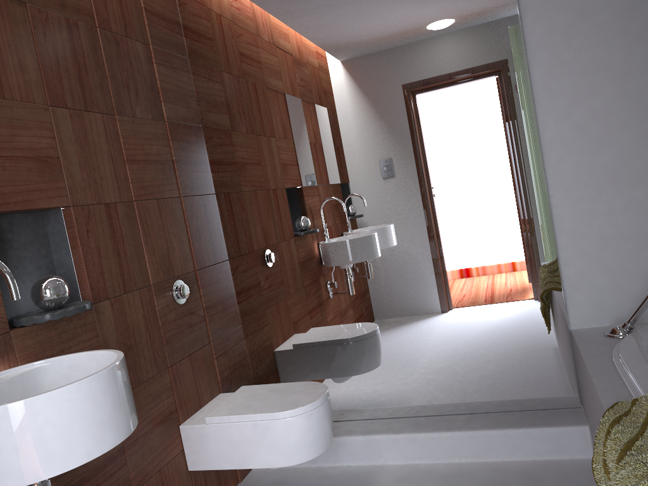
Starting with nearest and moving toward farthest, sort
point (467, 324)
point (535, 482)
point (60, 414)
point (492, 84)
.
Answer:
point (60, 414) < point (535, 482) < point (492, 84) < point (467, 324)

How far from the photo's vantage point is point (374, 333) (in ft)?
8.19

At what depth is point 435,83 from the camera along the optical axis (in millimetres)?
2286

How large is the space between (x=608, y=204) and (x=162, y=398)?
1.84 m

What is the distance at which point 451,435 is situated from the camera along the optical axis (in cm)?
228

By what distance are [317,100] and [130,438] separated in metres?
1.52

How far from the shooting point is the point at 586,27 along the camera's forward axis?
6.95ft

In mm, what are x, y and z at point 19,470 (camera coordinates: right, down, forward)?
(-591, 442, 1090)

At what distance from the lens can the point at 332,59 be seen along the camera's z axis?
240cm

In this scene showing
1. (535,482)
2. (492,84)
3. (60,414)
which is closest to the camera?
(60,414)

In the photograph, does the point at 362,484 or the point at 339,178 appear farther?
the point at 339,178

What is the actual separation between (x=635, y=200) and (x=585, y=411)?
33.0 inches

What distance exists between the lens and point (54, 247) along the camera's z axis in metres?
1.81

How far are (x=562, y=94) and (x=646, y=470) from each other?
1.49 metres

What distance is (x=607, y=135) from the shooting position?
214cm

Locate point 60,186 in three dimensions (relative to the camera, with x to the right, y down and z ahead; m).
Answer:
(-0.82, -0.18, 1.74)

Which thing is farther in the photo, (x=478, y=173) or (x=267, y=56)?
(x=267, y=56)

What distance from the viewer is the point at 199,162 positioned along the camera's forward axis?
255 cm

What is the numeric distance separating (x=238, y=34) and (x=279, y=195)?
74cm

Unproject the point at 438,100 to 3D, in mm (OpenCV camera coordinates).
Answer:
(469, -580, 2290)

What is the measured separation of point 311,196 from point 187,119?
0.65 metres

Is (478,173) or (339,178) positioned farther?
(339,178)

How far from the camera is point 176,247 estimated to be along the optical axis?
89.8 inches
